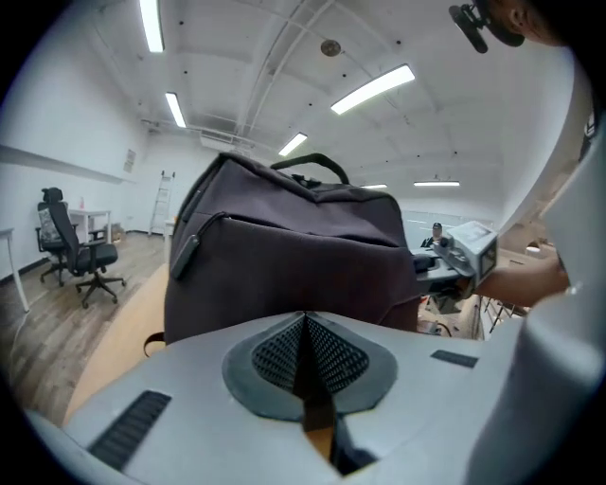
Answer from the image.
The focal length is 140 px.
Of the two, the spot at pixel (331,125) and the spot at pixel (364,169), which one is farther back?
The spot at pixel (364,169), it's more distant.

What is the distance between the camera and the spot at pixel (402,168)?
The depth is 3.99 m.

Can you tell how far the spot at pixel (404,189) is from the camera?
Roughly 4.60 m from the viewpoint.

